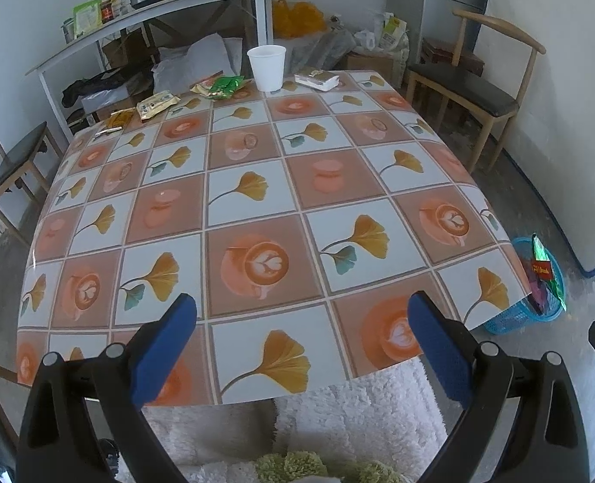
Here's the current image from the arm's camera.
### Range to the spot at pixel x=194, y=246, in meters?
Maybe 0.245 meters.

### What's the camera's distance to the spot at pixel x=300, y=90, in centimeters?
45.4 centimeters, roughly.

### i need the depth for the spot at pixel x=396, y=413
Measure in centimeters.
About 16.7 centimeters.

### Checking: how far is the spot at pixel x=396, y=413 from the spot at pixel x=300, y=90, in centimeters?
Just about 52.0 centimeters.

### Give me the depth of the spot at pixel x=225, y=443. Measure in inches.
About 7.2 inches from the camera.

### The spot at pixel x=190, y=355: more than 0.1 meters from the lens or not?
Yes

